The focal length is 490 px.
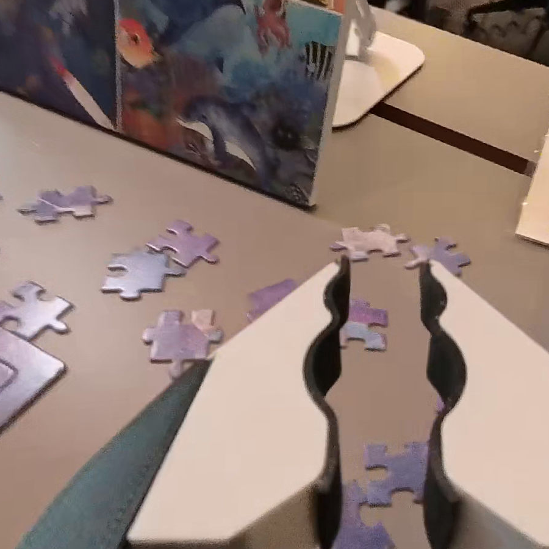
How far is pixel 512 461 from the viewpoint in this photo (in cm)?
6.6

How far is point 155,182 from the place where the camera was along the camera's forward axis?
354 millimetres

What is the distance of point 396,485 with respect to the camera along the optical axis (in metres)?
0.203

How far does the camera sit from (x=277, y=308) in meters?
0.111

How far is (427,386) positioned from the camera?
0.233 m

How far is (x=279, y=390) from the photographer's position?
8.8 centimetres
